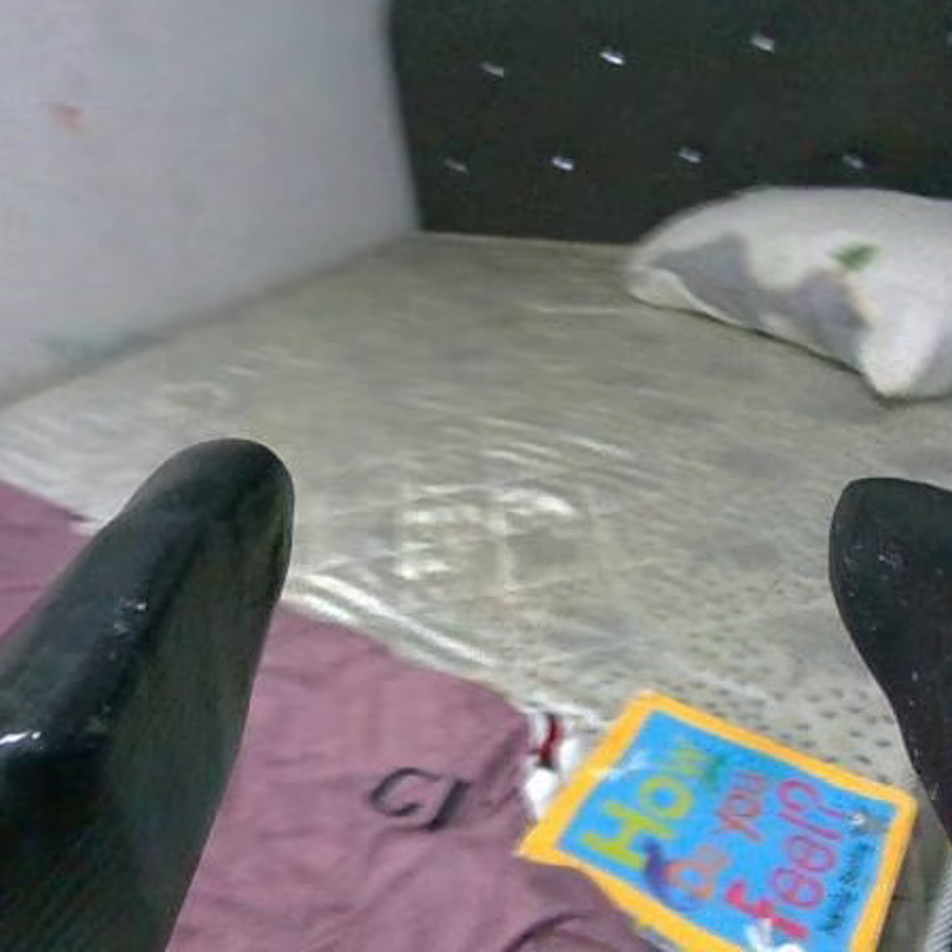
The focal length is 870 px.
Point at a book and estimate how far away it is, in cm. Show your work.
Location: (739, 834)
Edges: (564, 782), (887, 910)
Size in the image = √((887 − 564)² + (910 − 782)²) = 347 px
Physical size ≈ 18.1 cm
Depth = focal length × physical size ÷ size in the image = 870 × 18.1 ÷ 347 = 45.4 cm
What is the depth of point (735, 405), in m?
0.99
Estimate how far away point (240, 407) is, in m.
1.17
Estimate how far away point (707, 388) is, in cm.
104.6
